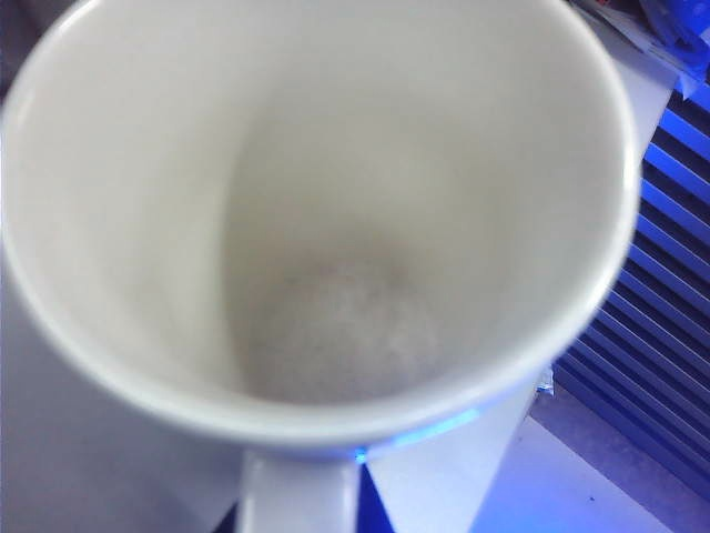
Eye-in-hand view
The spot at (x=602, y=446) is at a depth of 107 centimetres.
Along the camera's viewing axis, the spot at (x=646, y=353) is 94 centimetres out.
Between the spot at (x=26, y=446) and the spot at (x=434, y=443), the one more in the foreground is the spot at (x=26, y=446).
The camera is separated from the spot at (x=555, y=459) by 102 centimetres.
